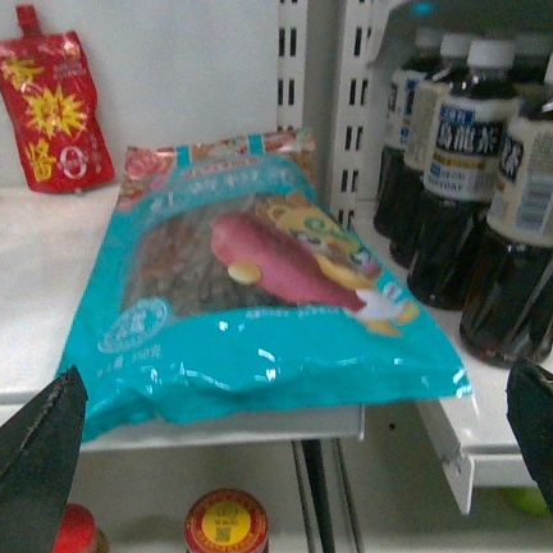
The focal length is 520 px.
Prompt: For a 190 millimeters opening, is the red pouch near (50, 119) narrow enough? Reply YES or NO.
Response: YES

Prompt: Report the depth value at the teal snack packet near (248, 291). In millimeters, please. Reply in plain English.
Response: Around 291 millimeters.

